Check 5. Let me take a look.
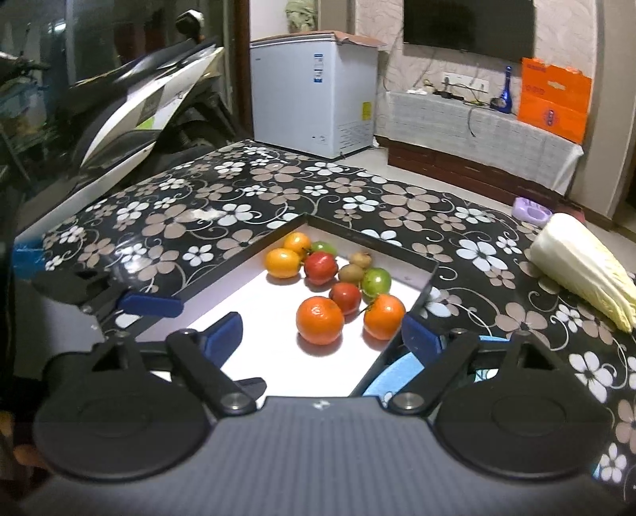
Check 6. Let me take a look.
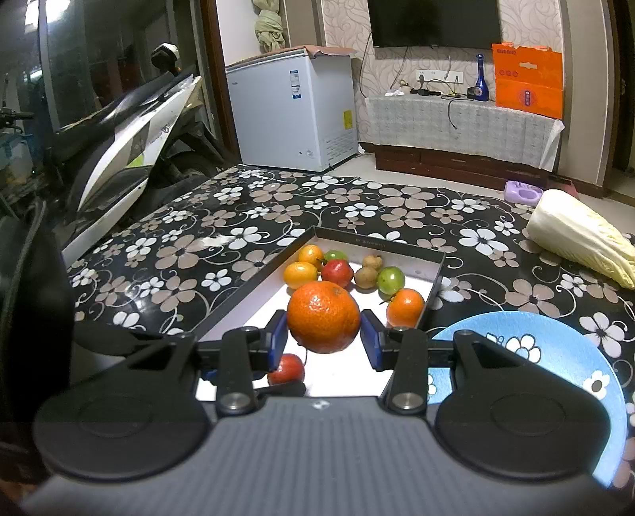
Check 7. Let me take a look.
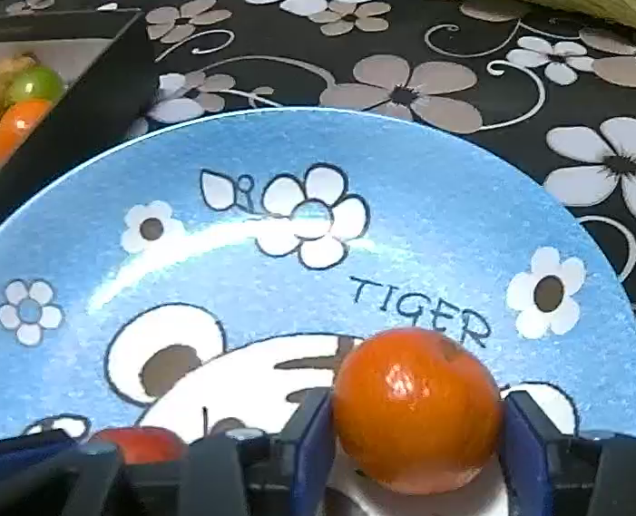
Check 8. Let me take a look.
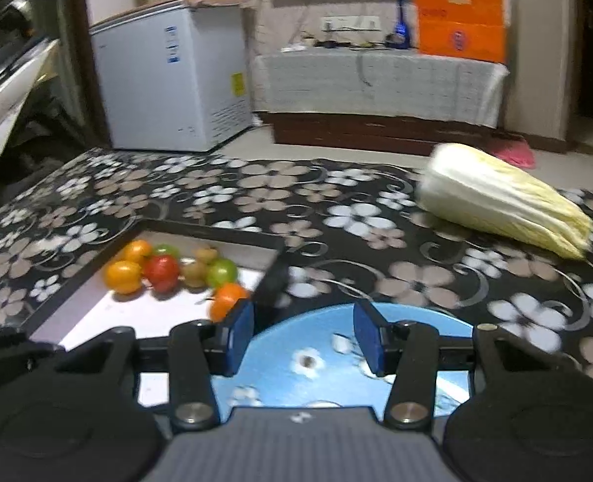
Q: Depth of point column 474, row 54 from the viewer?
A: The depth of point column 474, row 54 is 134.7 centimeters.
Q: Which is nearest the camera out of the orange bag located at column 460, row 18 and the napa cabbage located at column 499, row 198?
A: Weighing the orange bag located at column 460, row 18 against the napa cabbage located at column 499, row 198 for camera distance, the nearer is the napa cabbage.
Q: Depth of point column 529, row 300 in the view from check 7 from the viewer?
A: The z-distance from the camera to point column 529, row 300 in the view from check 7 is 19.2 centimeters.
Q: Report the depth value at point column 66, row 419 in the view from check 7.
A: Point column 66, row 419 in the view from check 7 is at a depth of 19.3 centimeters.
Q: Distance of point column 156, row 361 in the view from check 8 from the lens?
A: The z-distance from the camera to point column 156, row 361 in the view from check 8 is 8.8 centimeters.
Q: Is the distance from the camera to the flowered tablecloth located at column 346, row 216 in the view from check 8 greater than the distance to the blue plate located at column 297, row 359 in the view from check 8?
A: yep
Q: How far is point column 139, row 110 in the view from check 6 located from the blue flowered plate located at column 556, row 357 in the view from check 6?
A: Taking depth into account, point column 139, row 110 in the view from check 6 and the blue flowered plate located at column 556, row 357 in the view from check 6 are 136.2 centimeters apart.
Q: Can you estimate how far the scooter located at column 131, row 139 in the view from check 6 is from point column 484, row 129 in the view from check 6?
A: The real-world distance between point column 484, row 129 in the view from check 6 and the scooter located at column 131, row 139 in the view from check 6 is approximately 174.8 centimeters.
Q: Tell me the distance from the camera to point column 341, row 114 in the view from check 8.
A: Point column 341, row 114 in the view from check 8 appears at a camera distance of 176.0 centimeters.
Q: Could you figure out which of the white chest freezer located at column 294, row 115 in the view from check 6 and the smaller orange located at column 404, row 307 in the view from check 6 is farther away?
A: Between the white chest freezer located at column 294, row 115 in the view from check 6 and the smaller orange located at column 404, row 307 in the view from check 6, the object deeper in the scene is the white chest freezer.
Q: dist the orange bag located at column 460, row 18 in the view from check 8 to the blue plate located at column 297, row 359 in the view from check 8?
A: Taking depth into account, the orange bag located at column 460, row 18 in the view from check 8 and the blue plate located at column 297, row 359 in the view from check 8 are 163.5 centimeters apart.
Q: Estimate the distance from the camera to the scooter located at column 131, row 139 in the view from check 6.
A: Looking through the camera, the scooter located at column 131, row 139 in the view from check 6 is about 91.1 centimeters away.
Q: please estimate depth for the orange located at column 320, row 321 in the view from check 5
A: Along the camera's viewing axis, the orange located at column 320, row 321 in the view from check 5 is 23.2 centimeters out.
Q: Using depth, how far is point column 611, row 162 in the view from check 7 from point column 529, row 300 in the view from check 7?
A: The distance of point column 611, row 162 in the view from check 7 from point column 529, row 300 in the view from check 7 is about 9.9 centimeters.
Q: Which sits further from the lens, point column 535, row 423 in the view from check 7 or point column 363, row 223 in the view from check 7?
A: Comparing how far point column 363, row 223 in the view from check 7 and point column 535, row 423 in the view from check 7 are from the camera, the farther is point column 363, row 223 in the view from check 7.
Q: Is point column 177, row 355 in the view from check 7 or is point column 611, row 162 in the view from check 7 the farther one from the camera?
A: Measured from the camera, the farther of point column 177, row 355 in the view from check 7 and point column 611, row 162 in the view from check 7 is point column 611, row 162 in the view from check 7.
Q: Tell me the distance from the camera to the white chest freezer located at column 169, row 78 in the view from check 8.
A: The scene depth at the white chest freezer located at column 169, row 78 in the view from check 8 is 175.5 centimeters.
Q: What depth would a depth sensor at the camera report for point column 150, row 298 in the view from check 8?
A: By my estimate, point column 150, row 298 in the view from check 8 is 32.7 centimeters from the camera.
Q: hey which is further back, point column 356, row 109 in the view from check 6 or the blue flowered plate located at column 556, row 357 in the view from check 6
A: Of point column 356, row 109 in the view from check 6 and the blue flowered plate located at column 556, row 357 in the view from check 6, the one farther from the camera is point column 356, row 109 in the view from check 6.
